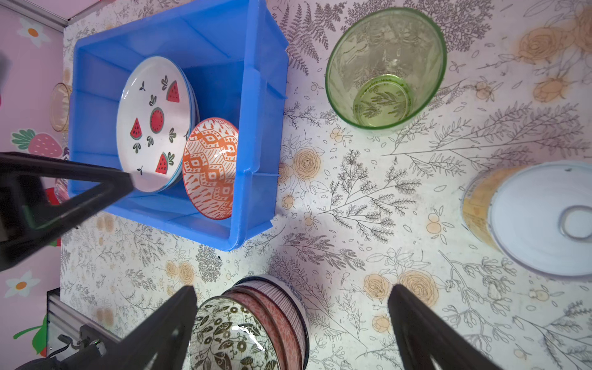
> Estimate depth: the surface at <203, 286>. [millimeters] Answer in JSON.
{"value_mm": 355}
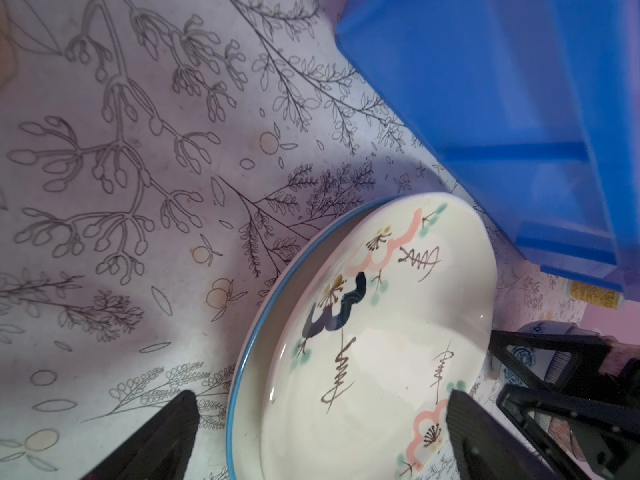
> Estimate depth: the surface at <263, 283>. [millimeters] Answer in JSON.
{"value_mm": 134}
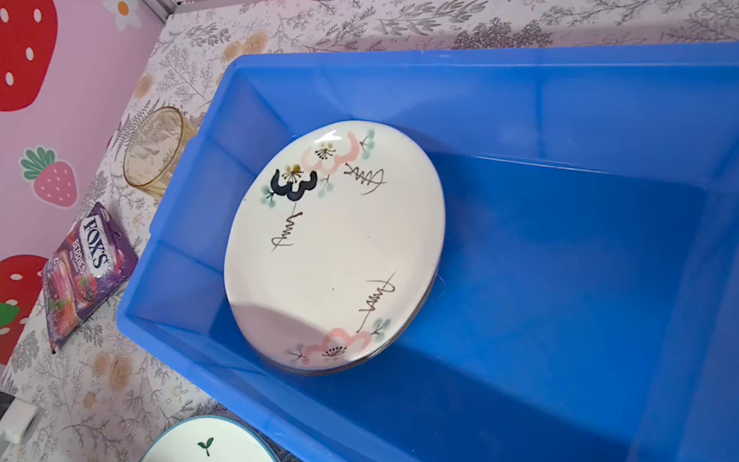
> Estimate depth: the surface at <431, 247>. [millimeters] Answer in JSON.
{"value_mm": 290}
